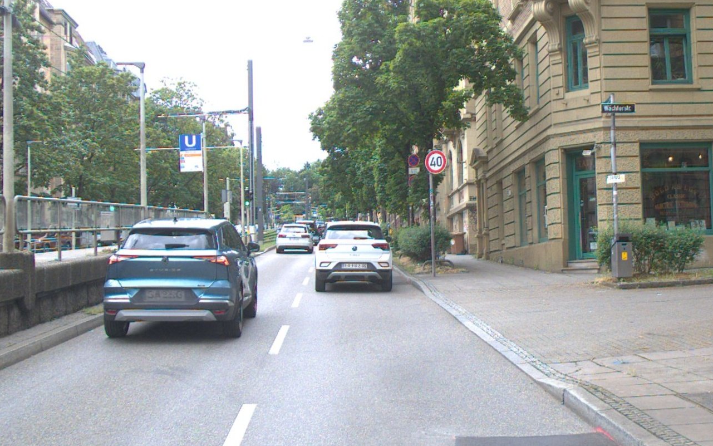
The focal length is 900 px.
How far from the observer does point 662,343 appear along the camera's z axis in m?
10.2

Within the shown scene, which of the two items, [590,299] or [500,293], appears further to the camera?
[500,293]

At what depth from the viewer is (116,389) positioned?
28.2ft

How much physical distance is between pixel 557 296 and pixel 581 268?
611cm

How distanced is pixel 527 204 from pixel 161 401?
72.6ft

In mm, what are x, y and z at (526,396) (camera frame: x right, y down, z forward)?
(1541, 1502, 8098)

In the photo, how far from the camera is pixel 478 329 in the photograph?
42.1 ft

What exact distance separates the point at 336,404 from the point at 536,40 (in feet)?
65.6

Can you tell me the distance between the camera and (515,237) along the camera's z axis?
28591 millimetres

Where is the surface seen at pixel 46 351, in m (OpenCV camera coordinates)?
(-3.69, 1.46, 10.96)

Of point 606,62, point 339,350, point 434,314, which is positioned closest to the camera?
point 339,350

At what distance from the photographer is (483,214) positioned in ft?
115

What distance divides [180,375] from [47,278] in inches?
160

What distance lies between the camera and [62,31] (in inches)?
3092

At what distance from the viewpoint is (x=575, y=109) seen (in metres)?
23.2

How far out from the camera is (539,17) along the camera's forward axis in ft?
76.1

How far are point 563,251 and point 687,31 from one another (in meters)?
6.37

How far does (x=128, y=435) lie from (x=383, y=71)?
69.7 feet

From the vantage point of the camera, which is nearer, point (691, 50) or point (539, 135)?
point (691, 50)

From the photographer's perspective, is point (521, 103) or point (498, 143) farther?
point (498, 143)

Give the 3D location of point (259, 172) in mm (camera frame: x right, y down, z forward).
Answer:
(-6057, -3033, 56754)

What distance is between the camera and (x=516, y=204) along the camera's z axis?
1125 inches

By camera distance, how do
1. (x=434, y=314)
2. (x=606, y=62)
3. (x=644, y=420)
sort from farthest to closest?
1. (x=606, y=62)
2. (x=434, y=314)
3. (x=644, y=420)
